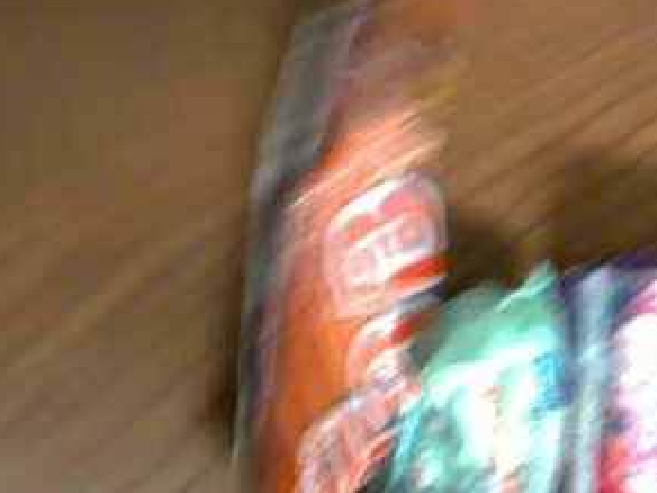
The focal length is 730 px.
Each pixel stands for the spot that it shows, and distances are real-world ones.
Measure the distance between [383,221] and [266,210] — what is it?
0.038 metres

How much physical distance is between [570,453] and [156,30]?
184 millimetres

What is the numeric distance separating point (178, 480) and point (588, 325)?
0.136 meters

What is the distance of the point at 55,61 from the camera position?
0.664 ft

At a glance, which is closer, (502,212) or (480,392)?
(480,392)

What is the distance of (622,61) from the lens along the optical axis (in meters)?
0.301

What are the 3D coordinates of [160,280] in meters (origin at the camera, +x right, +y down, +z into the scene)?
(-0.048, 0.010, 0.212)

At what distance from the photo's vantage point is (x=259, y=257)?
22.5 cm

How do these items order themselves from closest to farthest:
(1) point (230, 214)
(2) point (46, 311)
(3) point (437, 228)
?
(2) point (46, 311) < (1) point (230, 214) < (3) point (437, 228)

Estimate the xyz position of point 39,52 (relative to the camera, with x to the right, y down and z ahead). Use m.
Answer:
(-0.078, -0.052, 0.201)

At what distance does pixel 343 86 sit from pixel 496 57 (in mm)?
74

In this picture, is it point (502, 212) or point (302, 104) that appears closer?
point (302, 104)

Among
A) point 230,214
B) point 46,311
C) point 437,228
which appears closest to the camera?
point 46,311

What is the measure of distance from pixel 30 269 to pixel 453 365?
0.119 metres

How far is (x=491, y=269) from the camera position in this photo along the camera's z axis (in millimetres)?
265

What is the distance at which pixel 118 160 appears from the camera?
0.208 meters

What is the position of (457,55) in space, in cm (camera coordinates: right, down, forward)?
(4.6, -6.8, 26.4)

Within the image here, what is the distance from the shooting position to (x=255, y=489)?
0.220m

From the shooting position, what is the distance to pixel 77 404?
199mm

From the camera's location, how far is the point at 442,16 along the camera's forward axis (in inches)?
10.33

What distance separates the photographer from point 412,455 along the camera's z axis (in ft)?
0.707

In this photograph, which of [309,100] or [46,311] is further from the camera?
[309,100]
